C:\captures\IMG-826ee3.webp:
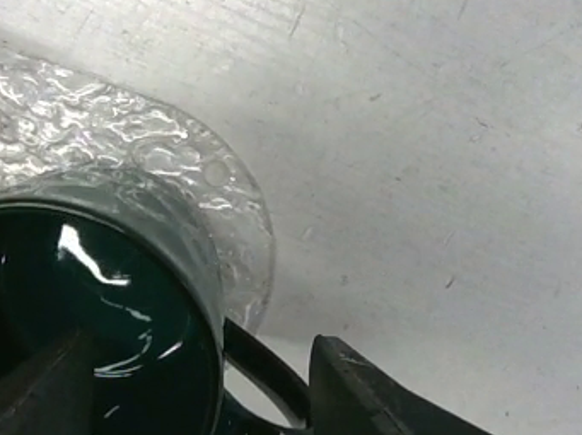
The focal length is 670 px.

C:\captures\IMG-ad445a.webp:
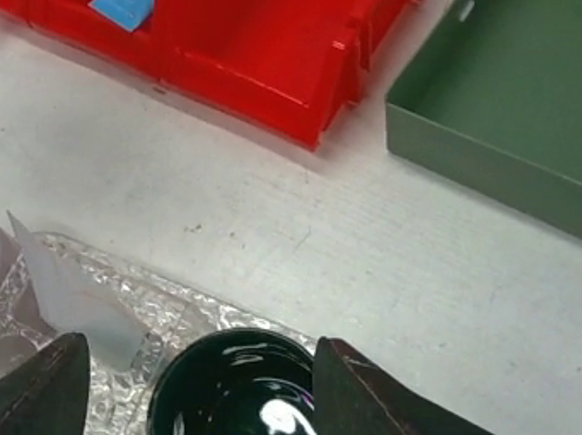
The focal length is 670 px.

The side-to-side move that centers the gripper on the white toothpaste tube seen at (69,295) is two inches left.
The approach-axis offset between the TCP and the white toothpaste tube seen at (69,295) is three inches.
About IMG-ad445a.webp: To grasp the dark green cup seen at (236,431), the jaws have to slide right.
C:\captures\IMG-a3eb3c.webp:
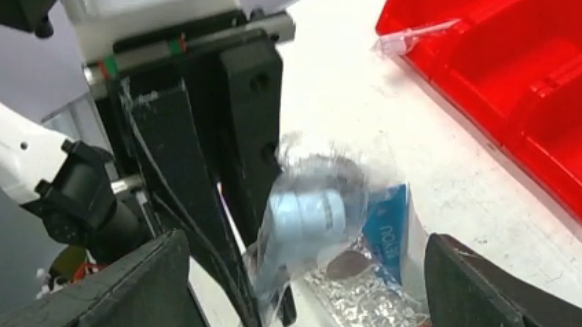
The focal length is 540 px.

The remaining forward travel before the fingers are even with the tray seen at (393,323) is five inches.
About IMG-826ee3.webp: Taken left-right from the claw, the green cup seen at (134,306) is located one inch left.
